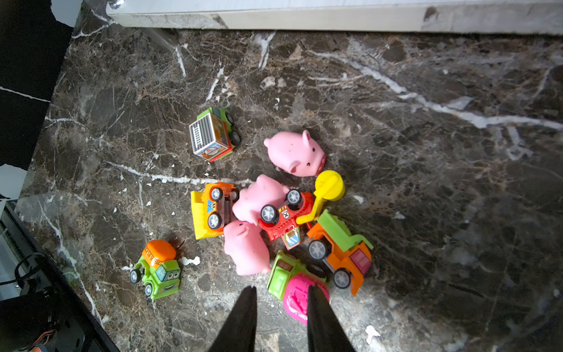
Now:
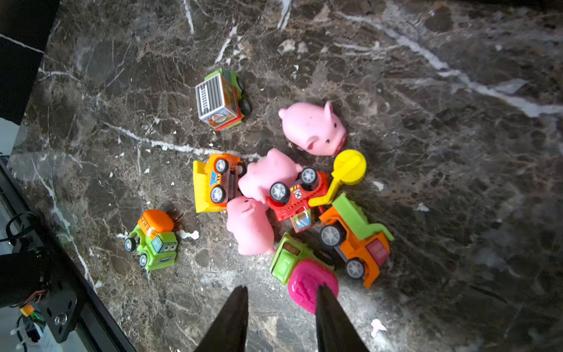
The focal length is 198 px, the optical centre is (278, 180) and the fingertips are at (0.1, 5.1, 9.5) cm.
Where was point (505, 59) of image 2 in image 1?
[452, 81]
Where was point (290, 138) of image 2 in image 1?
[276, 164]
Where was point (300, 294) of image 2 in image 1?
[294, 308]
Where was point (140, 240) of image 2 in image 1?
[145, 270]
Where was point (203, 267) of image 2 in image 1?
[205, 291]
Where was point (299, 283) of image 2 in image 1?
[292, 297]
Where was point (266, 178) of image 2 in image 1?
[256, 202]
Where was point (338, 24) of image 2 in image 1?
[310, 60]
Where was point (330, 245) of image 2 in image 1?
[318, 258]
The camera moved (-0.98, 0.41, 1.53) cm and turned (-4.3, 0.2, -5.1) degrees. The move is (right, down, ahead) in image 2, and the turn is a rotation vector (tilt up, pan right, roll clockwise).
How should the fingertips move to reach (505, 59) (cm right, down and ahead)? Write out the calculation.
Match in image 1: (452, 81)
Lens distortion: small
Corrected for the turn = (452, 81) rotated by (4.3, -0.2, 5.1) degrees = (467, 79)
Parallax in x = 467 - 505 = -38 px
Pixels from centre = 467 - 278 = 189 px
Depth = (focal length * move right - pixels from centre * move ahead) / parallax = (198 * (-0.98) - 189 * 1.53) / (-38) = (-194.04 - 289.17) / (-38) = -483.21 / (-38) = 12.7 cm
Right of the camera: about 14.6 cm
Down from the camera: about -7.3 cm
Offset = (right, down, depth) - fingertips = (14.6, -7.3, 12.7) - (0.1, 5.1, 9.5) = (14.5, -12.4, 3.2) cm
Between the fingers? no
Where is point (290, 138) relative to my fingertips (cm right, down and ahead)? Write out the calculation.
Match in image 1: (276, 164)
Lens distortion: small
Corrected for the turn = (276, 164) rotated by (4.3, -0.2, 5.1) degrees = (277, 149)
Parallax in x = 277 - 290 = -13 px
Pixels from centre = 277 - 278 = -1 px
Depth = (focal length * move right - pixels from centre * move ahead) / parallax = (198 * (-0.98) - (-1) * 1.53) / (-13) = (-194.04 - (-1.53)) / (-13) = -192.51 / (-13) = 14.8 cm
Right of the camera: about 0.9 cm
Down from the camera: about -2.9 cm
Offset = (right, down, depth) - fingertips = (0.9, -2.9, 14.8) - (0.1, 5.1, 9.5) = (0.8, -8.0, 5.3) cm
Between the fingers? no
